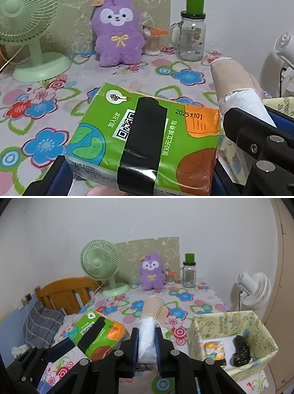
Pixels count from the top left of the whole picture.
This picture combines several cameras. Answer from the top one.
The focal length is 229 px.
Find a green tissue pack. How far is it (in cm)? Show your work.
Location: (97, 137)
Endpoints: (76, 130), (214, 161)
Apparent size = sqrt((214 - 76)^2 + (161 - 130)^2) = 141 px
True size: about 7.0 cm
Distance from the camera = focal length * true size / apparent size = 229 * 7.0 / 141 = 11.4 cm
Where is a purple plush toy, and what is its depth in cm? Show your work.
Location: (119, 34)
Endpoints: (95, 34), (141, 27)
Apparent size = sqrt((141 - 95)^2 + (34 - 27)^2) = 47 px
True size: about 13.0 cm
Distance from the camera = focal length * true size / apparent size = 229 * 13.0 / 47 = 63.3 cm
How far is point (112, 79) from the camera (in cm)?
56.1
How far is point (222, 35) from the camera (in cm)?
78.0
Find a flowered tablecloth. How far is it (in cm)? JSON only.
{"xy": [30, 115], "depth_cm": 43.1}
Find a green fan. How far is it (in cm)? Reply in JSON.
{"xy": [19, 4], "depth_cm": 41.2}
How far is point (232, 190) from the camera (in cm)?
8.2
